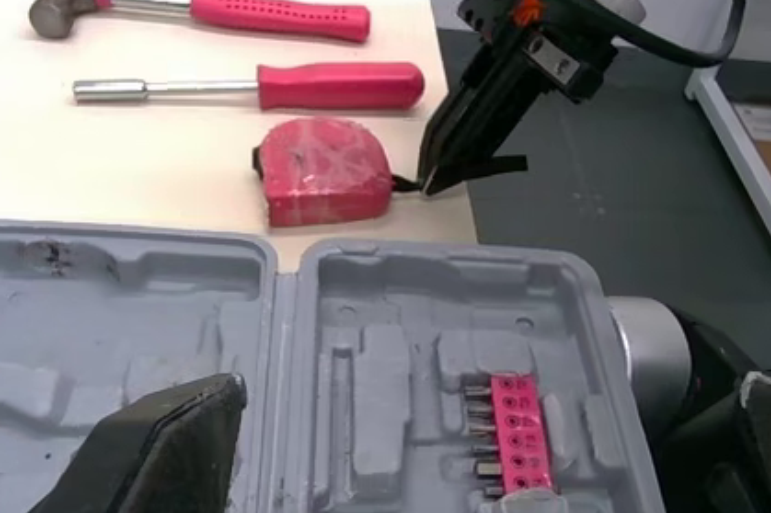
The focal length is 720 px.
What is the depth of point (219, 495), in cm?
8.8
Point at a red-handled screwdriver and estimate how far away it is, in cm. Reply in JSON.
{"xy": [328, 85], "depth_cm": 36.9}
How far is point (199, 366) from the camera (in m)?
0.255
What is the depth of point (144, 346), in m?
0.261
